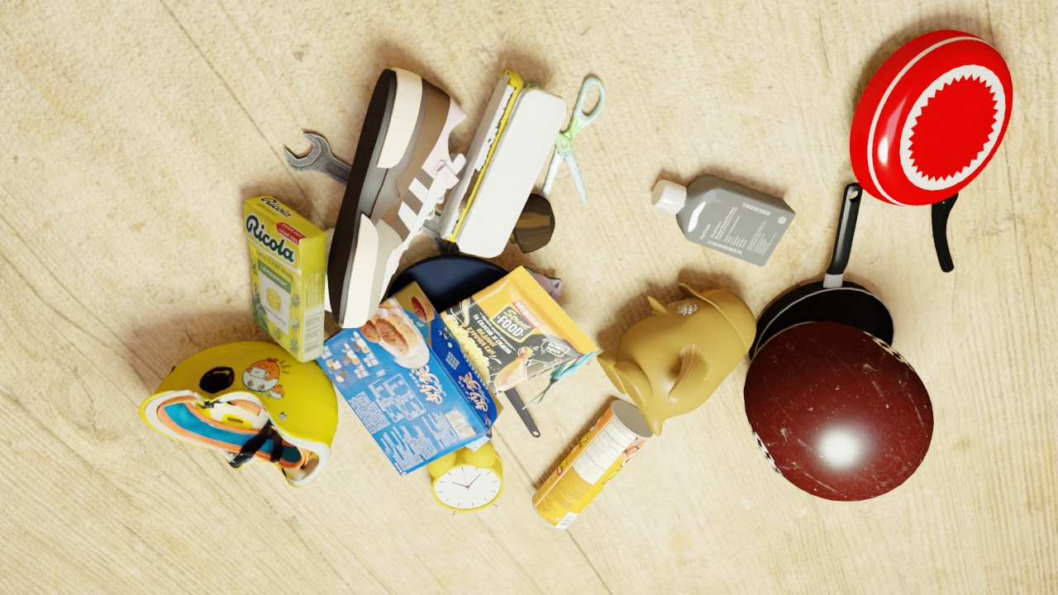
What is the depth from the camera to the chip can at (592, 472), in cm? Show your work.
Opposite edges: (639, 410), (540, 517)
True size parallel to the image plane ≈ 22.2 cm
Size in pixels = √((639 − 540)² + (517 − 410)²) = 146 px
Focal length ≈ 760 px
Distance = focal length × true size ÷ size in pixels = 760 × 22.2 ÷ 146 = 115.6 cm
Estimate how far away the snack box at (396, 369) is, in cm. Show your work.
Opposite edges: (380, 304), (476, 447)
True size parallel to the image plane ≈ 22.0 cm
Size in pixels = √((476 − 380)² + (447 − 304)²) = 172 px
Distance = focal length × true size ÷ size in pixels = 760 × 22.0 ÷ 172 = 97.2 cm
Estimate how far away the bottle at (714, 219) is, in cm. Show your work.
Opposite edges: (653, 189), (782, 237)
True size parallel to the image plane ≈ 17.4 cm
Size in pixels = √((782 − 653)² + (237 − 189)²) = 138 px
Distance = focal length × true size ÷ size in pixels = 760 × 17.4 ÷ 138 = 95.8 cm
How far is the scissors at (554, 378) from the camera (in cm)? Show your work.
Opposite edges: (524, 408), (592, 351)
True size parallel to the image plane ≈ 12.0 cm
Size in pixels = √((592 − 524)² + (408 − 351)²) = 89 px
Distance = focal length × true size ÷ size in pixels = 760 × 12.0 ÷ 89 = 102.5 cm
